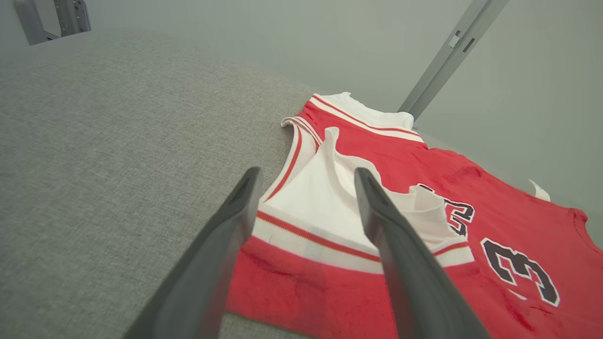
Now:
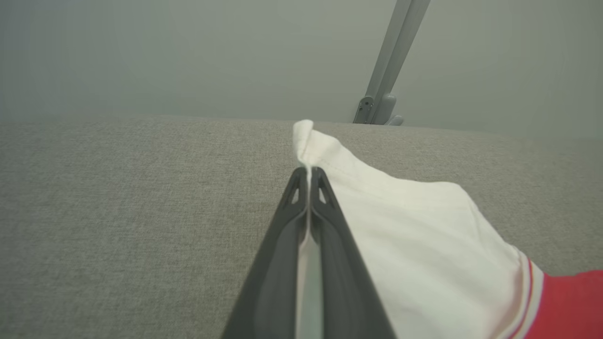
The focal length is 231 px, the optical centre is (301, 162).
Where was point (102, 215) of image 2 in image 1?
[243, 86]
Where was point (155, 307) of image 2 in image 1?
[268, 124]
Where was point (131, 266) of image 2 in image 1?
[257, 108]
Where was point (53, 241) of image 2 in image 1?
[219, 85]
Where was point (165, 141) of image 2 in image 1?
[274, 73]
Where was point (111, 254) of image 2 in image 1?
[248, 100]
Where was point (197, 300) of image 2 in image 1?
[287, 130]
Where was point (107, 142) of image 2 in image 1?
[243, 61]
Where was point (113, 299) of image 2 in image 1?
[249, 114]
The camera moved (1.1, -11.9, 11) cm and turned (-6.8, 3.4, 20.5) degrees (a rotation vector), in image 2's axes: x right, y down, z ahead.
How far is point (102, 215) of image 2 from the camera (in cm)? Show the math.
Same point in image 1: (243, 86)
Lens distortion: too large to triangulate
Estimated depth ≈ 14.0 cm
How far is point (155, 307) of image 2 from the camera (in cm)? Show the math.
Same point in image 1: (268, 124)
Lens distortion: too large to triangulate
Estimated depth ≈ 11.1 cm
